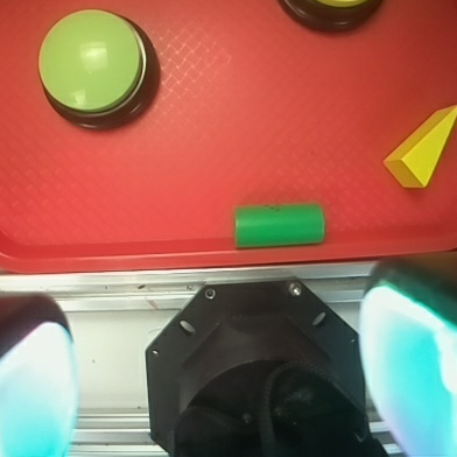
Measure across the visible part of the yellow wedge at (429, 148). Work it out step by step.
True span: about 5.7 cm
Opposite edges: (397, 181), (455, 123)
Apparent span = sqrt((455 - 397)^2 + (181 - 123)^2) = 82 px
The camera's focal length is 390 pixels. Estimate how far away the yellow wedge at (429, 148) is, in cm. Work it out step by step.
Distance from the camera = focal length * true span / apparent span = 390 * 5.7 / 82 = 27.1 cm
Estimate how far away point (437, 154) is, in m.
0.262
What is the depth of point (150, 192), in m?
0.287
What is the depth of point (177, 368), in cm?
25.8
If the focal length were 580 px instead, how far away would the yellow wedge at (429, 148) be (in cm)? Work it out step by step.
Distance from the camera = focal length * true span / apparent span = 580 * 5.7 / 82 = 40.3 cm
